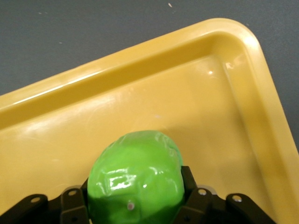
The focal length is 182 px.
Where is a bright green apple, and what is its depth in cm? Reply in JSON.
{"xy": [135, 180], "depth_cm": 10.5}
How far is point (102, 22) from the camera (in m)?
0.186
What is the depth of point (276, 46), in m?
0.180
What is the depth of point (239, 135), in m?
0.181
